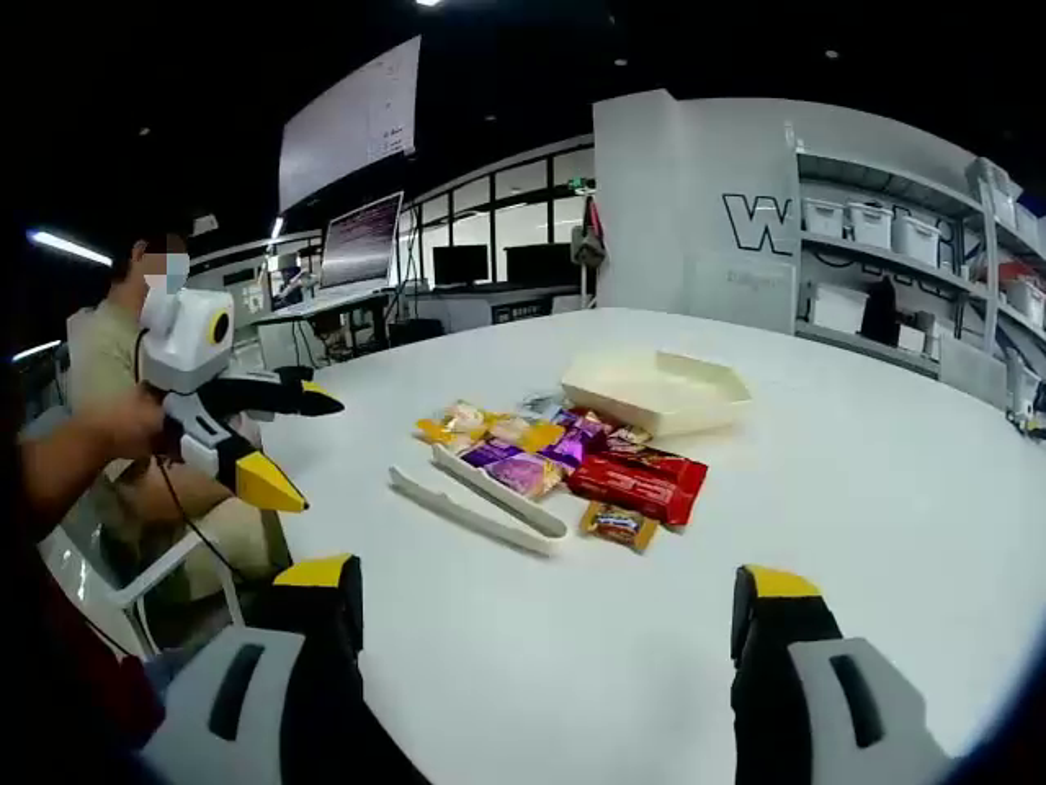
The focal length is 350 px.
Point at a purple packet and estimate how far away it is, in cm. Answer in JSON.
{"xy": [492, 450], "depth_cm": 25.8}
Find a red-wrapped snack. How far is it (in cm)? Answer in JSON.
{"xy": [612, 481], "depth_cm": 22.2}
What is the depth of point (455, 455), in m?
0.272
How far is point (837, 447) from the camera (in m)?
0.262
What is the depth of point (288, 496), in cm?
15.2
